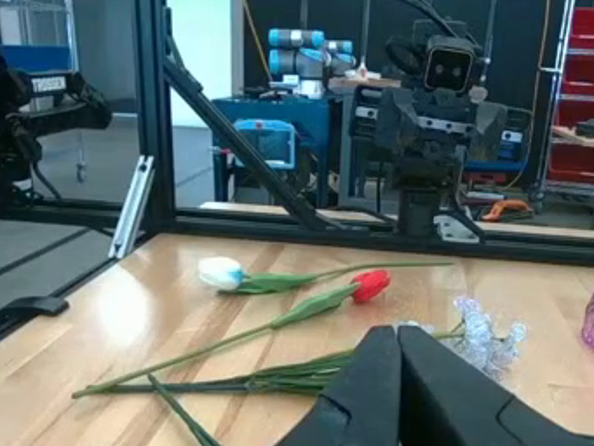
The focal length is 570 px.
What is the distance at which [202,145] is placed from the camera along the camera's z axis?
3773 millimetres

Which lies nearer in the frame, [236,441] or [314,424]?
[314,424]

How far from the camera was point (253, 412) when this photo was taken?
1.313 ft

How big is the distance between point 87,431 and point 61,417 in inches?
1.08

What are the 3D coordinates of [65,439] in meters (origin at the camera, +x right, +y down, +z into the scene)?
(-0.150, 0.141, 0.368)

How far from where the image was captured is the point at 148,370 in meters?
0.45

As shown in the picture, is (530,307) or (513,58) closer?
(530,307)

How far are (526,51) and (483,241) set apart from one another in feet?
12.95

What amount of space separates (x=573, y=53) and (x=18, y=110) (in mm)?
3946

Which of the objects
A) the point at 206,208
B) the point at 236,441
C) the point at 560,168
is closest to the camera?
the point at 236,441

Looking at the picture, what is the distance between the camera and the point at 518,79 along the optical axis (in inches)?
165.59

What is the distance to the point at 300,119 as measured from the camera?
2859 millimetres

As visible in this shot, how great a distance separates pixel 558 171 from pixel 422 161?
3.35 metres

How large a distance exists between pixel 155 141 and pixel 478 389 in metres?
0.74

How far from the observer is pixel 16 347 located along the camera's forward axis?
1.595 ft

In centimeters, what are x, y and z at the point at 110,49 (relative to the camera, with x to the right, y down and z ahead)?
(-159.4, -148.9, 505.7)

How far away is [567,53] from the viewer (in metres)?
3.86

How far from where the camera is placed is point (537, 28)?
4083 millimetres

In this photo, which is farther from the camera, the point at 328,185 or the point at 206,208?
the point at 328,185

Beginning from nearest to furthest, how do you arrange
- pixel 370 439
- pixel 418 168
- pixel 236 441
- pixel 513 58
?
1. pixel 370 439
2. pixel 236 441
3. pixel 418 168
4. pixel 513 58

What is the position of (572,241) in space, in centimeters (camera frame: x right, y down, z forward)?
(38.4, 2.5, 75.0)

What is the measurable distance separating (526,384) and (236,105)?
8.718 feet

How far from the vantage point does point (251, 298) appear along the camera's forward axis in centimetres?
59.0
